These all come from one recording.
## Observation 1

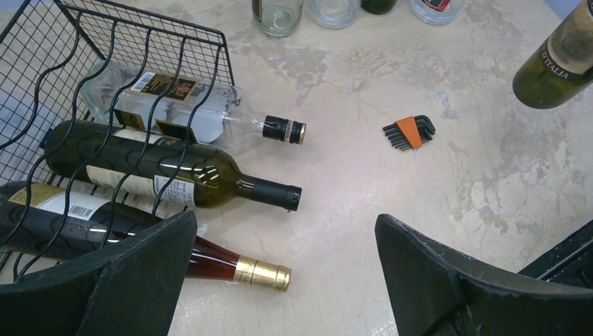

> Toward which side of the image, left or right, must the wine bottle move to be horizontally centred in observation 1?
Left.
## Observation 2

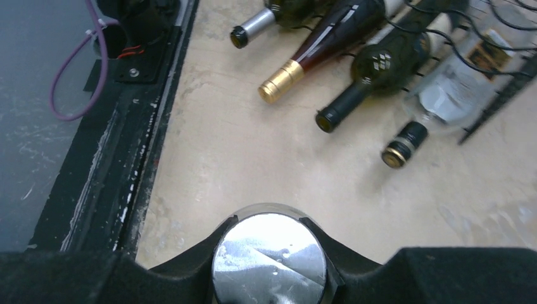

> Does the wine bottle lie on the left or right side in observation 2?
Right.
